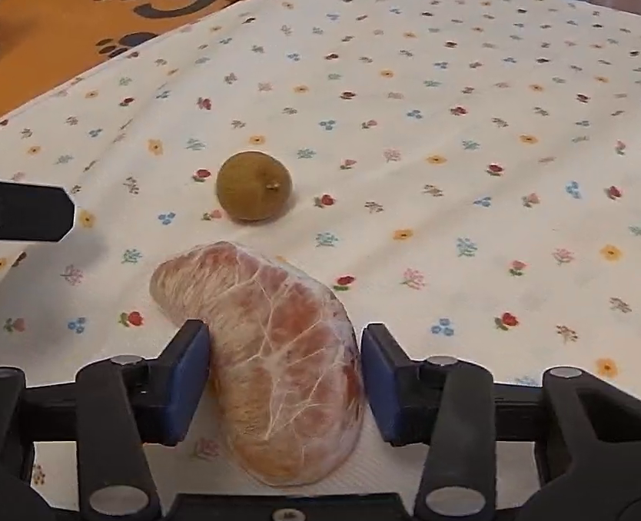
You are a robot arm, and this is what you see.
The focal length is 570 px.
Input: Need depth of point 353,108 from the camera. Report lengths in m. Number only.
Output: 0.27
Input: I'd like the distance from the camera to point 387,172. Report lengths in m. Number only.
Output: 0.23
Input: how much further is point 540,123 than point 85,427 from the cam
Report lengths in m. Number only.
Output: 0.18
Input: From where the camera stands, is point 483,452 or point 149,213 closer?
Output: point 483,452
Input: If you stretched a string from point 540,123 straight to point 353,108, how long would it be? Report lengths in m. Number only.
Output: 0.09
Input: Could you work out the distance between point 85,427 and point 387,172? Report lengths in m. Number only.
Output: 0.18
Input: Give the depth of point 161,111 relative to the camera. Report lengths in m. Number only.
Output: 0.25
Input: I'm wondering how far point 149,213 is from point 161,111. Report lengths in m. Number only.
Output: 0.05
